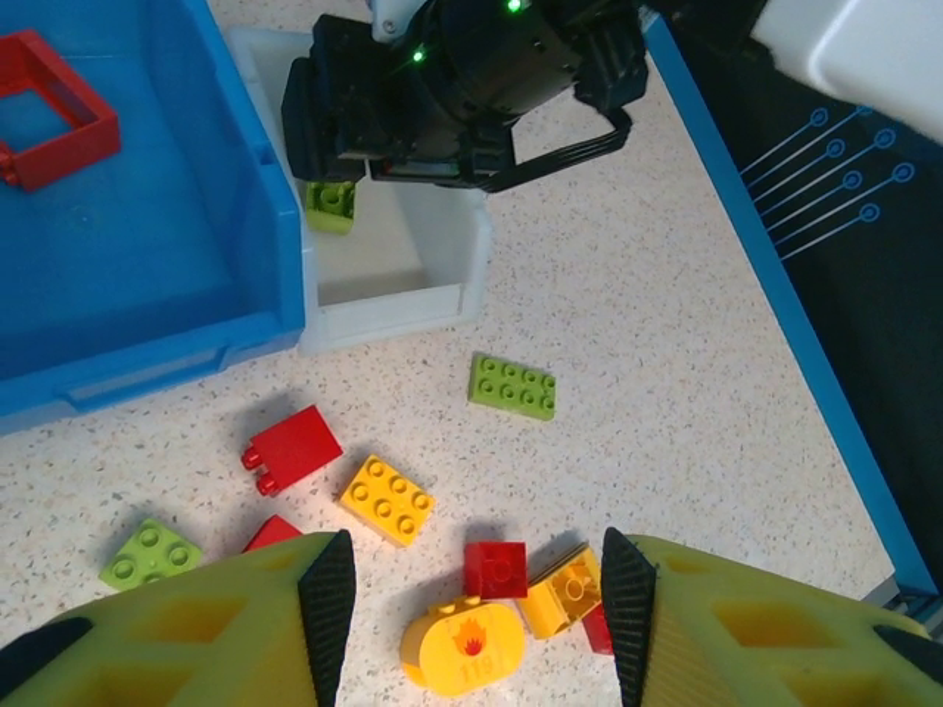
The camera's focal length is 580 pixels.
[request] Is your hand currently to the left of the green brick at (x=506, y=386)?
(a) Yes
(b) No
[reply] a
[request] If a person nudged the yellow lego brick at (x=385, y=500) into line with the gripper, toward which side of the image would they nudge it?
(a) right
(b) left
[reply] a
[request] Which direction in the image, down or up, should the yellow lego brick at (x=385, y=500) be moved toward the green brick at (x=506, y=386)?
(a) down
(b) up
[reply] b
